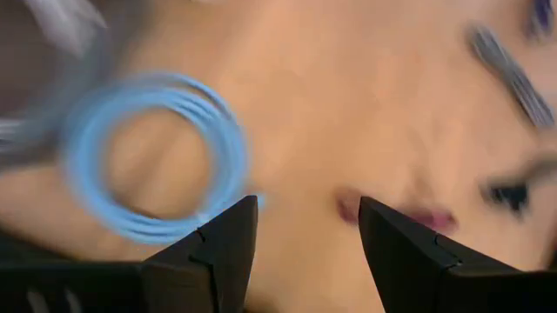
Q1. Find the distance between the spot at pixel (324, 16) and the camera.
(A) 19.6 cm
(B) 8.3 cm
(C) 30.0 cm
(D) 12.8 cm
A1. (C)

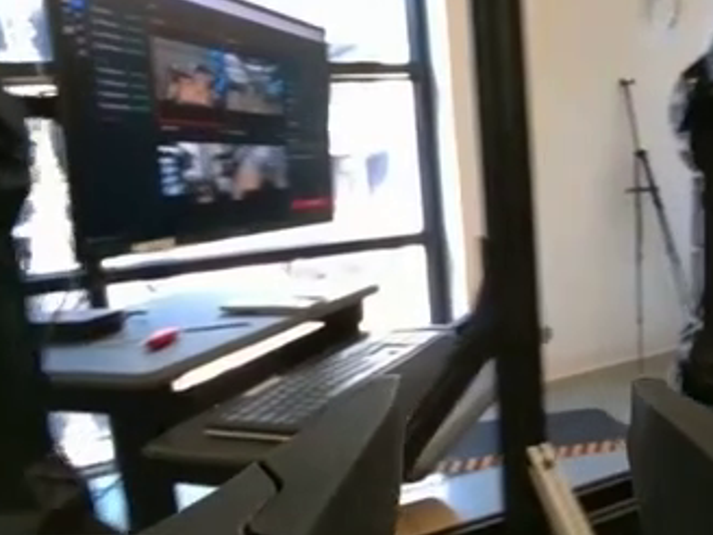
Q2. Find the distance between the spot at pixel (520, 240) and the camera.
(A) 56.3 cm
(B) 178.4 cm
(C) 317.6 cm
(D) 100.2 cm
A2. (A)

